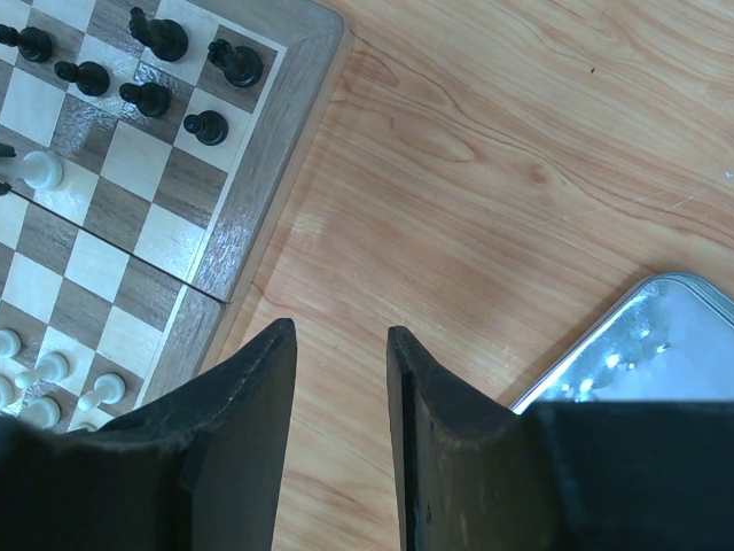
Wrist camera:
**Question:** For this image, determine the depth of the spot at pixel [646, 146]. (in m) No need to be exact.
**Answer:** ~0.23 meters.

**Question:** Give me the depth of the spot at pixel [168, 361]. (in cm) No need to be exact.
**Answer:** ~25 centimeters.

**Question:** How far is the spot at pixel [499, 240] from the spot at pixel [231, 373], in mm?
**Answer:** ~175 millimeters.

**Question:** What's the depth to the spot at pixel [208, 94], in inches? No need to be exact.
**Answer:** ~9 inches.

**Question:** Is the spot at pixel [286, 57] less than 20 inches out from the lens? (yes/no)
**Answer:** Yes.

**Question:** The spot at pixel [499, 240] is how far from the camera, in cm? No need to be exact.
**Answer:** ~24 centimeters.

